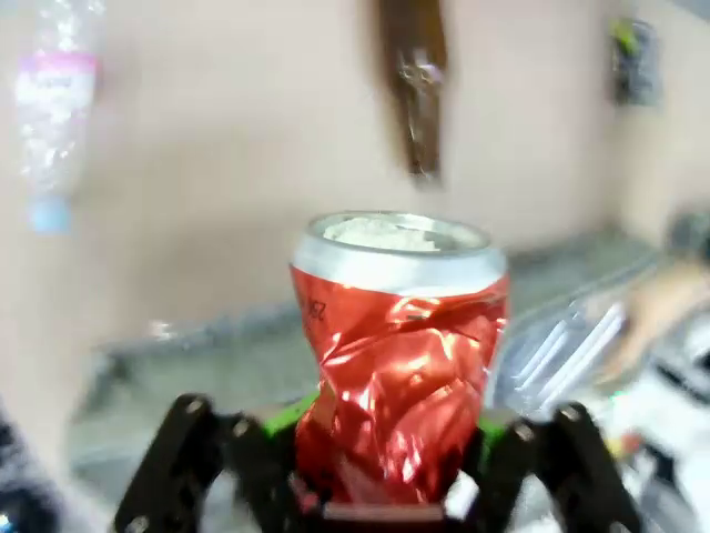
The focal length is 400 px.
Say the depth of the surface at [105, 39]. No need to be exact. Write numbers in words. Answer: twenty-one centimetres
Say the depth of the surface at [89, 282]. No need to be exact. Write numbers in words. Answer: twenty-eight centimetres
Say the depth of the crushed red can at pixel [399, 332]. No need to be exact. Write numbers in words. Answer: ten centimetres
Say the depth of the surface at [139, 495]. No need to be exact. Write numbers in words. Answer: eight centimetres
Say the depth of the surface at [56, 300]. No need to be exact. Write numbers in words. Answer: twenty-seven centimetres
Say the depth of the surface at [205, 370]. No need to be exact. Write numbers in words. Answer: twenty-nine centimetres
